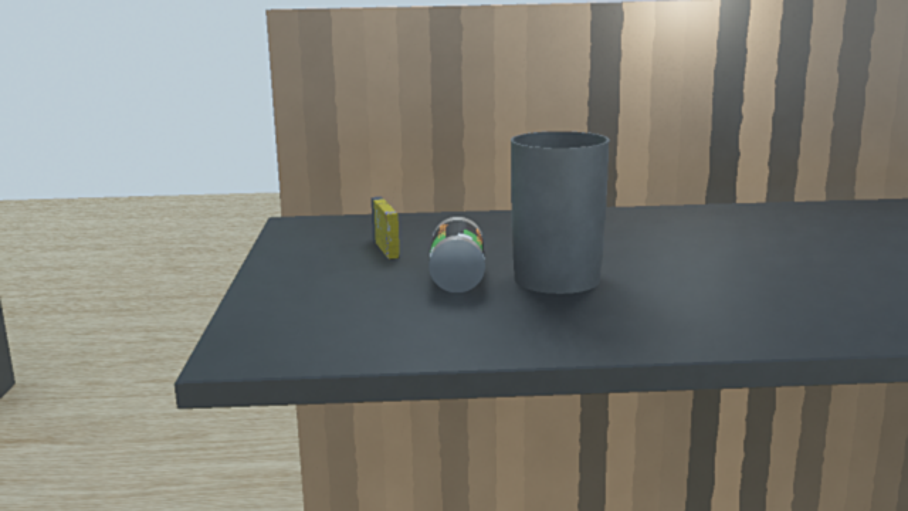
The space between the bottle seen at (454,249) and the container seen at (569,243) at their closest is 3.5 cm.
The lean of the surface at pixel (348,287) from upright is 90°.
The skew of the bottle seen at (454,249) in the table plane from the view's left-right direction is 89°.
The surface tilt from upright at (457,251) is 0°.
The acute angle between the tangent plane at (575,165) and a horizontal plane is 90°.
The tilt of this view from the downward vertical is 73°.
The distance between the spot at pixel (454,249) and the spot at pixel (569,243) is 13.4 cm.
